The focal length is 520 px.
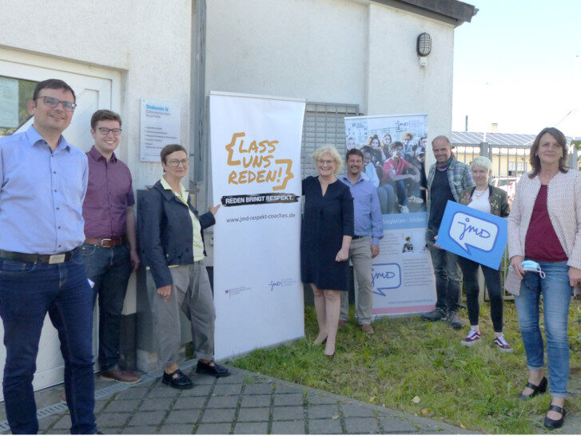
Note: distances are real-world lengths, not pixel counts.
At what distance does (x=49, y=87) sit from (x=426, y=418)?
3167 mm

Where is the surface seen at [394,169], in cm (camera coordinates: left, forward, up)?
(-122, 610, 57)

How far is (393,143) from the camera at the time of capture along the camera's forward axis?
6062mm

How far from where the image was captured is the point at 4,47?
12.1 ft

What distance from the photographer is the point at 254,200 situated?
193 inches

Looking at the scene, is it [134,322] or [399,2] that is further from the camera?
[399,2]

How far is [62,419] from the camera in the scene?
3.56 meters

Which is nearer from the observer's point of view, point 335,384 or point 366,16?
point 335,384

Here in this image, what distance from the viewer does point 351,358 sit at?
4.89 meters

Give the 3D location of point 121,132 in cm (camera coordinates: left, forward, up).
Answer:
(140, 430, 71)

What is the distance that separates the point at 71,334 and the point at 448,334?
4058mm

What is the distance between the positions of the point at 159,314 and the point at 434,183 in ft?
11.1

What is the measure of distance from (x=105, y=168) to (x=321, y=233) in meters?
2.02

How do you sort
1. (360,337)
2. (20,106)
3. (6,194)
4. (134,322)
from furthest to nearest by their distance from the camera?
(360,337)
(134,322)
(20,106)
(6,194)

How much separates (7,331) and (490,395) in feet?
10.9

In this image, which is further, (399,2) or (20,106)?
(399,2)

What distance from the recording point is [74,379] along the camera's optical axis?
9.91 ft

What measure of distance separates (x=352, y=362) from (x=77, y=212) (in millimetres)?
2892

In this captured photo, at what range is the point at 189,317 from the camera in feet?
14.5

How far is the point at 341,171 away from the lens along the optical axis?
288 inches

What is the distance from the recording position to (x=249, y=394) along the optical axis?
13.2ft

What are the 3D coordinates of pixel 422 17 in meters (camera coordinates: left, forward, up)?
(-1.94, 7.67, 2.95)

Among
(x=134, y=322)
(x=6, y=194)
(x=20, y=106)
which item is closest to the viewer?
(x=6, y=194)
